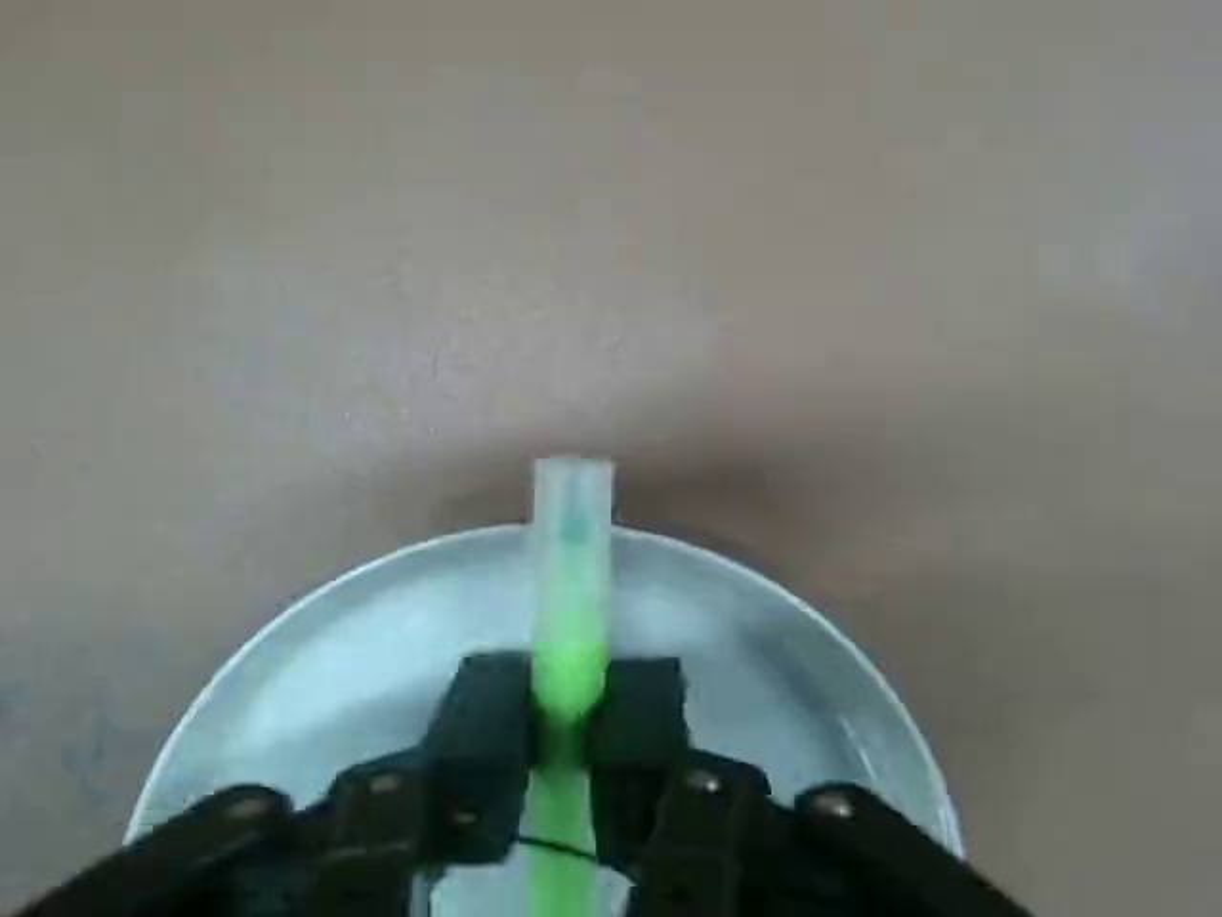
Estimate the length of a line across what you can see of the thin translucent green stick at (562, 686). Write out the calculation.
Real size ≈ 1.4 cm
Opposite edges: (529, 685), (603, 688)
Size in pixels = √((603 - 529)² + (688 - 685)²) = 74 px
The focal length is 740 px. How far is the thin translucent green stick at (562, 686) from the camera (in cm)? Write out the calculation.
Depth = focal length · real size / size in pixels = 740 · 1.4 / 74 = 14.0 cm
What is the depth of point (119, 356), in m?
0.169
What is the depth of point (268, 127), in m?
0.170
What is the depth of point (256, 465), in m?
0.172
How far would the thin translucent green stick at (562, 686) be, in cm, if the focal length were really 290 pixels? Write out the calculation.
Depth = focal length · real size / size in pixels = 290 · 1.4 / 74 = 5.5 cm
